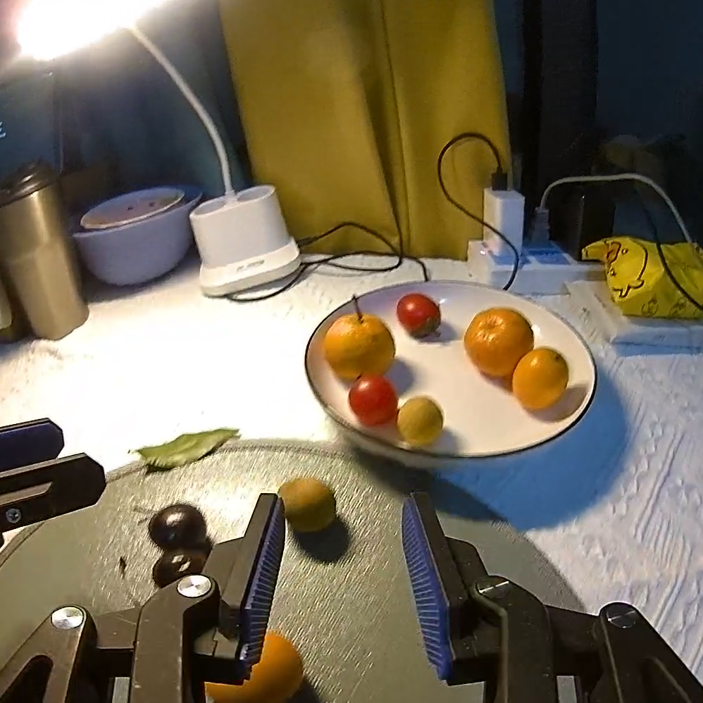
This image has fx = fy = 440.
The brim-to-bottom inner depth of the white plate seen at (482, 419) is 1.0 in.
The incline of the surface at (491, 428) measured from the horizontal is 0°.
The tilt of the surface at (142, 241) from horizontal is 65°.
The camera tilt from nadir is 55°.
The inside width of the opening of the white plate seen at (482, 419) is 6.7 in.
